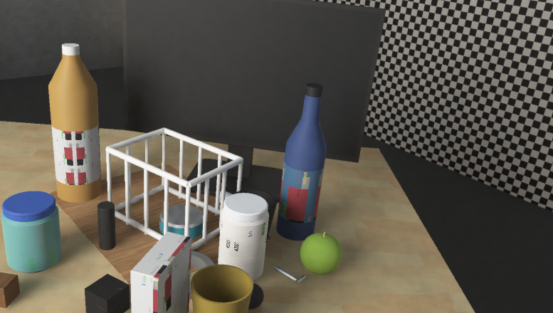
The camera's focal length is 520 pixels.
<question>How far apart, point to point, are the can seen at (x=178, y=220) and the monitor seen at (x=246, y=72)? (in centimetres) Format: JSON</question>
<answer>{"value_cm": 34.8}</answer>
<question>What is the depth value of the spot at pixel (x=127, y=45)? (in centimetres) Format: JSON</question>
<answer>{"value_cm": 110.1}</answer>
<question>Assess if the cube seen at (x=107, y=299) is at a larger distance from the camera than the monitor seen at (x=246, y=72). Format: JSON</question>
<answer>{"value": false}</answer>
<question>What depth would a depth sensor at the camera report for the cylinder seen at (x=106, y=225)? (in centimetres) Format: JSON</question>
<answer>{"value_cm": 89.0}</answer>
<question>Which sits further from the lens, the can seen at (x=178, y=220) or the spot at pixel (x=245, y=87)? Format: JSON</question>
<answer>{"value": "spot at pixel (x=245, y=87)"}</answer>
